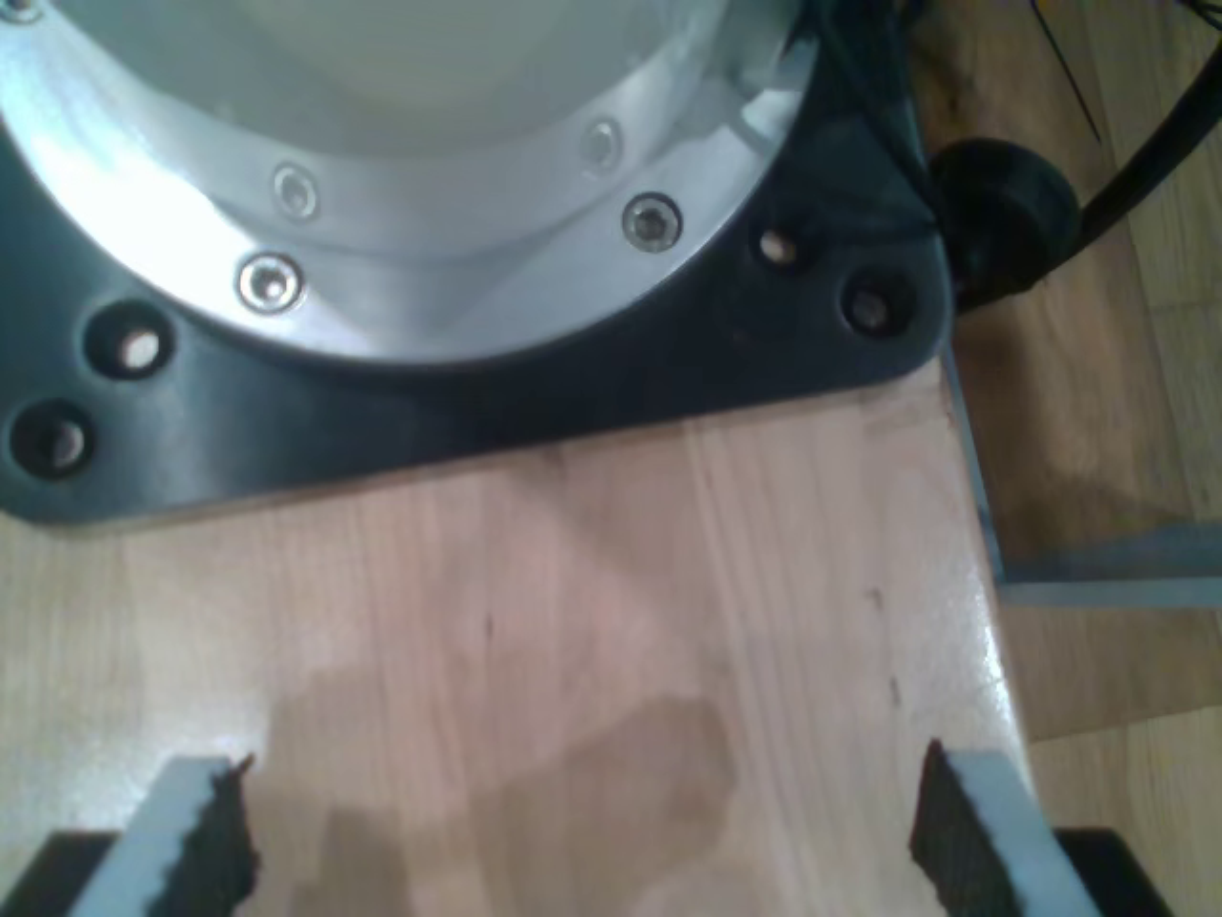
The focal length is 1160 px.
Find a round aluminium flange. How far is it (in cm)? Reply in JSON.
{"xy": [443, 161], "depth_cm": 10.5}
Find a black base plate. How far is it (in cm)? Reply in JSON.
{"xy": [239, 419], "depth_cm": 17.2}
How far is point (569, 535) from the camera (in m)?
0.179
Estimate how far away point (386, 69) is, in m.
0.088
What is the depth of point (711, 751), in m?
0.177
